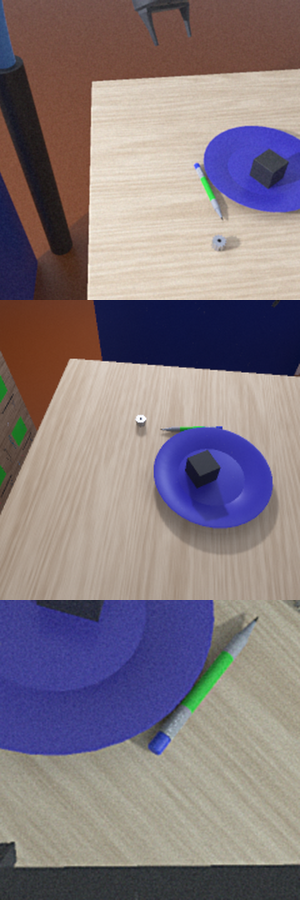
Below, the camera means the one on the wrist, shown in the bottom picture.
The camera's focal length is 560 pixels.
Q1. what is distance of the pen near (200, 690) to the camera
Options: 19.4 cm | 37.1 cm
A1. 37.1 cm

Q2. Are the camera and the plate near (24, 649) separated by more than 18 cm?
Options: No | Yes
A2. Yes

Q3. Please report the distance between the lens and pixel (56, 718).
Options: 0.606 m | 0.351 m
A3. 0.351 m

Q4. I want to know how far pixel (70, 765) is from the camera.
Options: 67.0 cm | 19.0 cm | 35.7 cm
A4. 35.7 cm

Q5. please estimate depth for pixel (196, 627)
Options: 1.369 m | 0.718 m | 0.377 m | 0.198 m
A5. 0.377 m

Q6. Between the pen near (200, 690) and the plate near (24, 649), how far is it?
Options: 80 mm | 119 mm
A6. 119 mm

